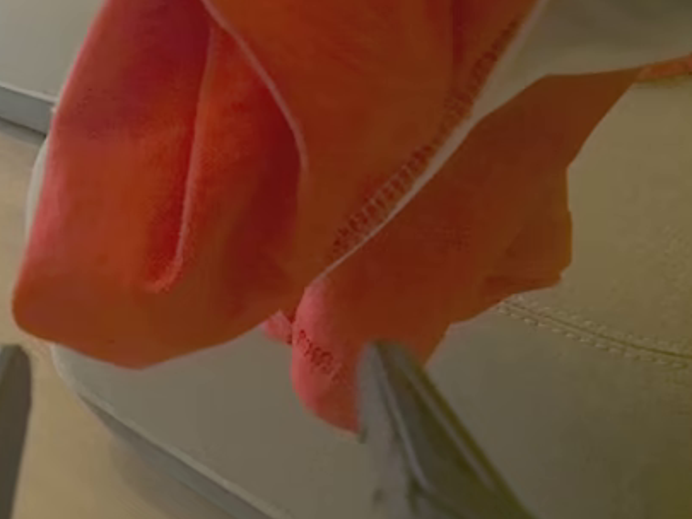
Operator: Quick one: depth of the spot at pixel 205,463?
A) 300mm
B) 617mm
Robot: B) 617mm
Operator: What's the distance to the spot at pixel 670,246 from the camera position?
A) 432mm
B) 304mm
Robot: A) 432mm
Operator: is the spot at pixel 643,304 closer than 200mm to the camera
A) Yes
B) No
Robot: B) No
